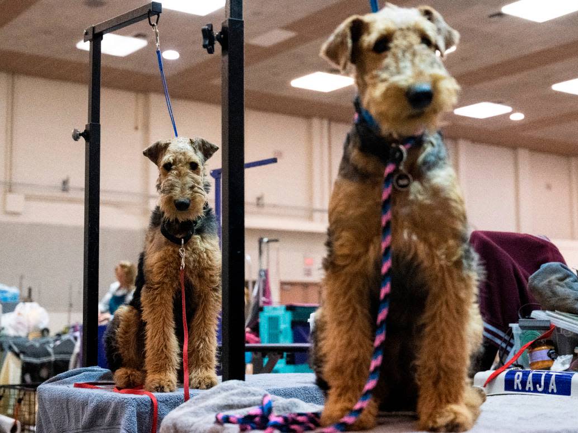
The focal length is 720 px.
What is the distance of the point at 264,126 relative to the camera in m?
14.8

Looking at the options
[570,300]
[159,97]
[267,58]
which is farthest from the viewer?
[159,97]

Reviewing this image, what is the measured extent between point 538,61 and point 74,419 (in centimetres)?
1077

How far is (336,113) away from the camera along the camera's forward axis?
14.9m

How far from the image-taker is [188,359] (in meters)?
2.57

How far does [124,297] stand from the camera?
302 inches

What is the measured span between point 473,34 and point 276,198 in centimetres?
585

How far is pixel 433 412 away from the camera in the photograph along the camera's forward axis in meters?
1.44

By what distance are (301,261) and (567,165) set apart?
841 centimetres

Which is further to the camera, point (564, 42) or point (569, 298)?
point (564, 42)

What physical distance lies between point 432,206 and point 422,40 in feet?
1.06

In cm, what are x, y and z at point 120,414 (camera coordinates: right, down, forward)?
(-51, 60, 219)

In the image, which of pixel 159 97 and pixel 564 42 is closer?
pixel 564 42

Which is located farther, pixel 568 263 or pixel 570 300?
pixel 568 263

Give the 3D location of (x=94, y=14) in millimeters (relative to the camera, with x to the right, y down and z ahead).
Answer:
(-2576, -2688, 9660)

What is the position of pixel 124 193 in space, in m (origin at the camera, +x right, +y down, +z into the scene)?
(-3.00, -0.41, 13.24)

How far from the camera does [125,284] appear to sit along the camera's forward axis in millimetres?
7497

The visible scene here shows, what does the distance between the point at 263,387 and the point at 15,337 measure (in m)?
7.06

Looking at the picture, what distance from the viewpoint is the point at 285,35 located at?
408 inches

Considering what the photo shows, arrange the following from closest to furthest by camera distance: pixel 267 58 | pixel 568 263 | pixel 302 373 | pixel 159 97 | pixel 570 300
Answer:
pixel 570 300, pixel 302 373, pixel 267 58, pixel 159 97, pixel 568 263

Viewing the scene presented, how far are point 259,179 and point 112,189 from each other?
3023mm

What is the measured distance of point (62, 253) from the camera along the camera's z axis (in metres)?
12.6

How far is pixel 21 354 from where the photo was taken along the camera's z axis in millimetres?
7978
